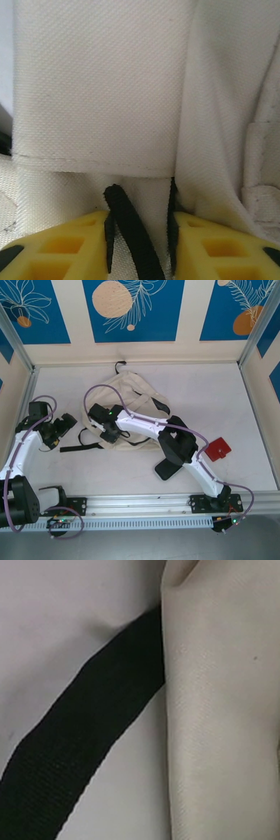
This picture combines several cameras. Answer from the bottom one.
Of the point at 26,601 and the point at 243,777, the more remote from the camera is the point at 243,777.
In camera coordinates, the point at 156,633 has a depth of 0.209 metres.
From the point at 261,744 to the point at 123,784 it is 0.053 metres.
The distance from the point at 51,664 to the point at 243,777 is 0.084 metres.
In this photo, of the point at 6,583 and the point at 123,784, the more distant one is the point at 123,784.
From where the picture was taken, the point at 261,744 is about 0.224 metres away.
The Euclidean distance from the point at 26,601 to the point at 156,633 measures 0.051 metres.
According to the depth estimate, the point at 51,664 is 0.194 metres from the camera.
